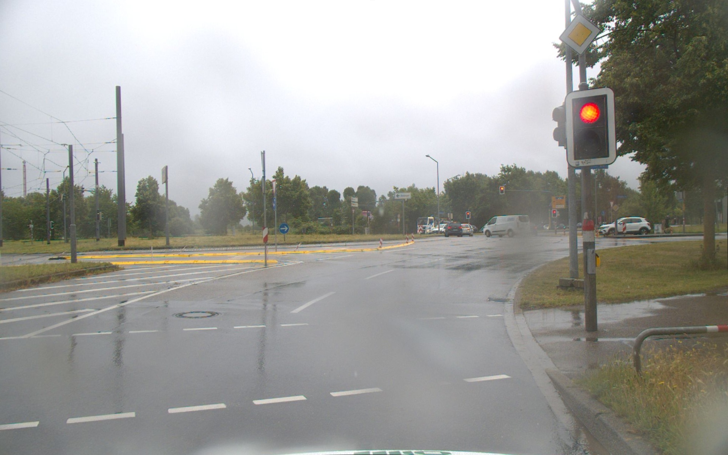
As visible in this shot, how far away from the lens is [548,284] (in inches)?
530

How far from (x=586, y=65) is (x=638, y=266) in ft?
38.4

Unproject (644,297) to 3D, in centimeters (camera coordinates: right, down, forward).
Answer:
(525, 134, 1172)

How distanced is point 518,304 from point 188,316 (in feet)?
19.0

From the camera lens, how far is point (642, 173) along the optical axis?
84.1ft

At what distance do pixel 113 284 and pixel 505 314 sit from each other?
9.15 meters

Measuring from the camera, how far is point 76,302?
1148 centimetres

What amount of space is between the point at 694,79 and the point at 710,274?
4809 millimetres

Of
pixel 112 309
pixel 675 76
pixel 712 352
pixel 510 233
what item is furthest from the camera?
pixel 510 233

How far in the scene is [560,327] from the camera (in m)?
8.76

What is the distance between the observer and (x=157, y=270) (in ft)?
59.1

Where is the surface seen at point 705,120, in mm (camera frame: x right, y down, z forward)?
(8846, -2611, 16161)

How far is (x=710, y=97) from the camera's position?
14.4m

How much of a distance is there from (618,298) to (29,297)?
448 inches

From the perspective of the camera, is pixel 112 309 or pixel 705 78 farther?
pixel 705 78

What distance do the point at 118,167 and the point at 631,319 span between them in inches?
1224

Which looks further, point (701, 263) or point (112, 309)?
point (701, 263)

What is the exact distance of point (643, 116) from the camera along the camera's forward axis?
16.2 m

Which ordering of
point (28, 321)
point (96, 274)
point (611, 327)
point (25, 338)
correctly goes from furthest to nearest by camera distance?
point (96, 274), point (28, 321), point (611, 327), point (25, 338)

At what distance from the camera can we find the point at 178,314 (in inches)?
389

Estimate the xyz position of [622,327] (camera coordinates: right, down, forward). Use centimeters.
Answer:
(351, 138, 851)

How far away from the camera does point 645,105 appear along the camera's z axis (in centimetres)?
1741

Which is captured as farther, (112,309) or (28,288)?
(28,288)
